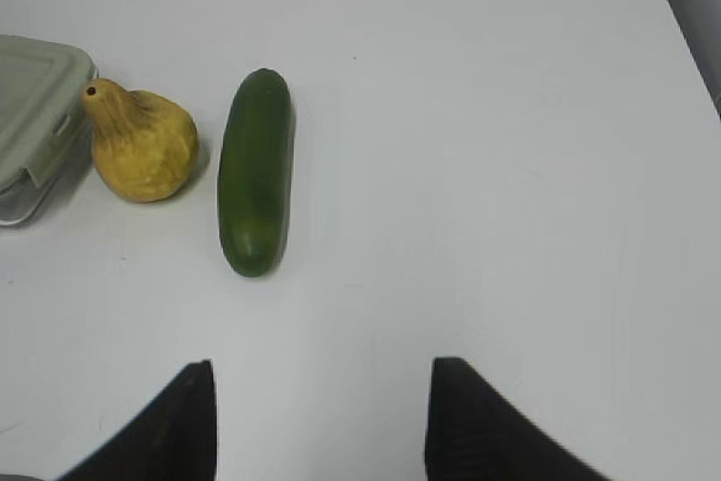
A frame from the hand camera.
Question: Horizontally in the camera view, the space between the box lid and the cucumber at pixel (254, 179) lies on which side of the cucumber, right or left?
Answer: Left.

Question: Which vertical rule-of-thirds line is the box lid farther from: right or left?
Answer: Right.

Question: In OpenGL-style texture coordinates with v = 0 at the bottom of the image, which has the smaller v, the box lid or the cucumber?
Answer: The cucumber.

